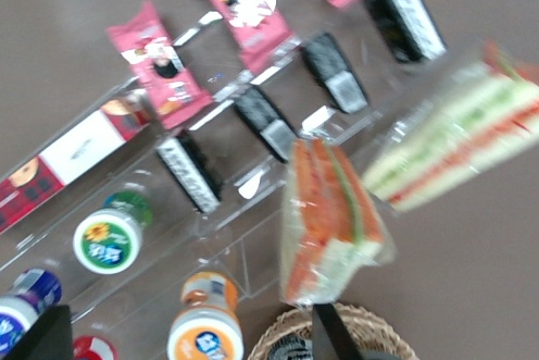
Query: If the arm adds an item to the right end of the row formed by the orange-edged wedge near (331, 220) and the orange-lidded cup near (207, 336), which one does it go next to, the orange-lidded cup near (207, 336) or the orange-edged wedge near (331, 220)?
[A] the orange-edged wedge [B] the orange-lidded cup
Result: A
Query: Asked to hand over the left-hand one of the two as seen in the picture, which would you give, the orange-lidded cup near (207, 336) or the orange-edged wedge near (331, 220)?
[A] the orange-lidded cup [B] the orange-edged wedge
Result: A
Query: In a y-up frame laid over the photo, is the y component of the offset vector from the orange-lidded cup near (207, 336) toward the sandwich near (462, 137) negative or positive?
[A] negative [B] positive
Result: B
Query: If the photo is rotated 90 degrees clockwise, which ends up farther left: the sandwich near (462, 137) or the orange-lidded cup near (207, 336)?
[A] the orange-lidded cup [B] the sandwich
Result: A
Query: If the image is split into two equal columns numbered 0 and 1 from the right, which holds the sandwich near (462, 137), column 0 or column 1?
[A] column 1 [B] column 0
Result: B
